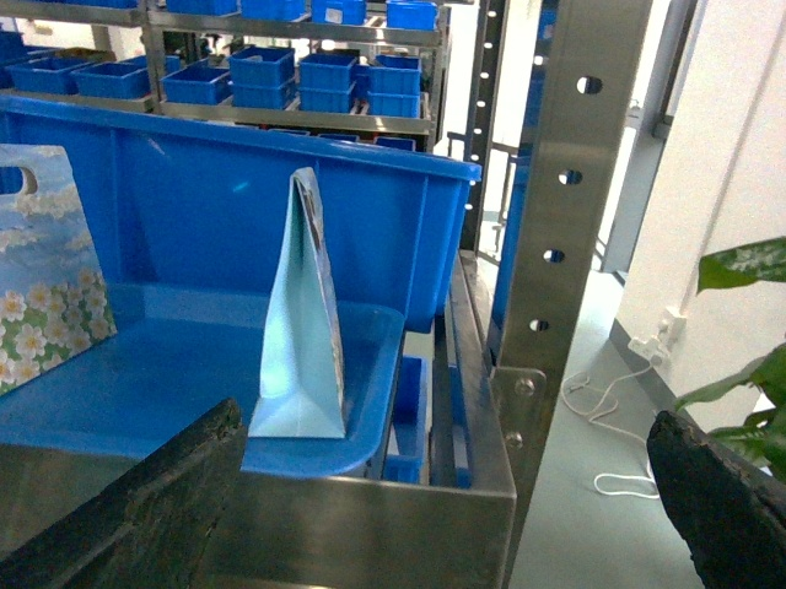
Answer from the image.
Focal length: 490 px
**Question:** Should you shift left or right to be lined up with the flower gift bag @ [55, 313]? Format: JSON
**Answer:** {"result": "left"}

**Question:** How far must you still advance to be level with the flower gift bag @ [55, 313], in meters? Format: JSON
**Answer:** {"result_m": 0.227}

